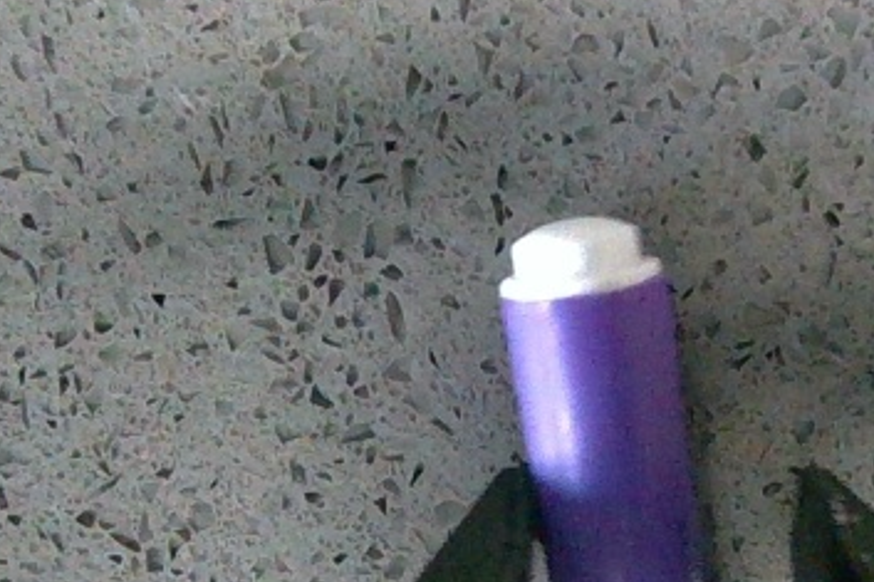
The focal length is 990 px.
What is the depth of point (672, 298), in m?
0.099
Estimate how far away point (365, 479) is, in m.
0.102
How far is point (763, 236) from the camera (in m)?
0.098
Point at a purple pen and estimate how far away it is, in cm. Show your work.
Location: (588, 303)
Edges: (548, 561), (695, 543)
Span in pixels = √((695 − 548)² + (561 − 543)²) = 148 px
Real span ≈ 1.4 cm
Depth = focal length × real span / span in pixels = 990 × 1.4 / 148 = 9.4 cm
